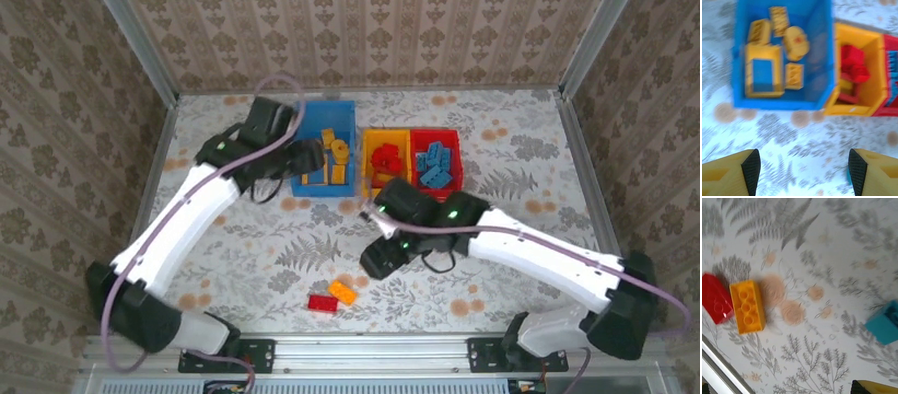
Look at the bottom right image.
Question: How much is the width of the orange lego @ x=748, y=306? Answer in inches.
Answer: 1.5 inches

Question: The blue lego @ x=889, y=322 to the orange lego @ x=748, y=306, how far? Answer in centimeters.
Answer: 15.7 centimeters

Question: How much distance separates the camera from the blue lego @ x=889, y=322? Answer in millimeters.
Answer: 201 millimeters

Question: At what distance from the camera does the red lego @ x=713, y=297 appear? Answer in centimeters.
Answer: 25.8 centimeters

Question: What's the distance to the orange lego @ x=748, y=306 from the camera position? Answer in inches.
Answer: 9.8 inches

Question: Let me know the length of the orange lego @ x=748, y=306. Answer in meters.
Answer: 0.064 meters

